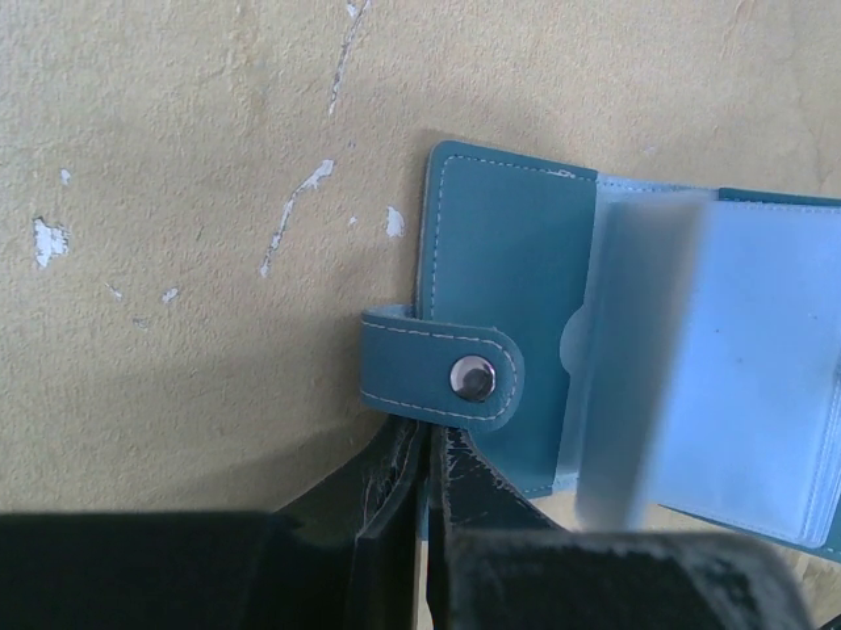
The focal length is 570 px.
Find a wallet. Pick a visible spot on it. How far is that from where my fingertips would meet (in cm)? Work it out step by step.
Where the fingertips would meet: at (429, 416), depth ≈ 14.8 cm
Wallet: at (506, 278), depth ≈ 15.5 cm
Ahead = object depth - fingertip depth = 15.5 - 14.8 = 0.7 cm
Right of the fingertips ≈ 2.1 cm
Down from the fingertips ≈ -3.6 cm
Total distance = √(ahead² + right² + down²) = √(0.7² + 2.1² + (-3.6)²) = 4.2 cm
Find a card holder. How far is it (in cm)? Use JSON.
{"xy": [510, 202], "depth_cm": 15.0}
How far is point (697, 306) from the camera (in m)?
0.16
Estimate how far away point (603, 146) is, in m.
0.17
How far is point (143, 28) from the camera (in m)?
0.11
